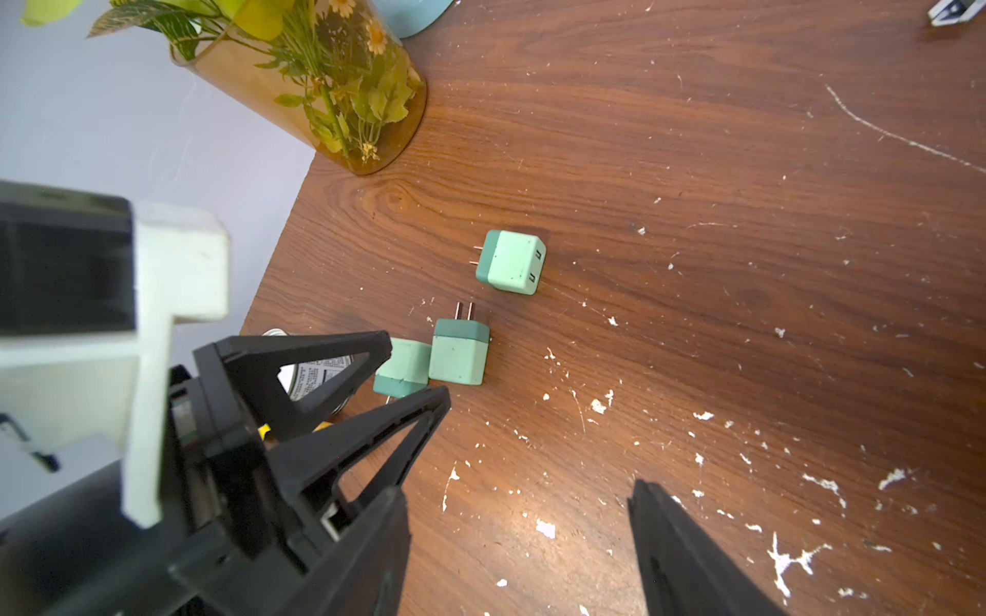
Check whether the teal plug seen at [511, 260] measures more than 3 centimeters from side to side. Return a boolean. True
Let me know the depth of the teal plug seen at [511, 260]. 28.5 centimeters.
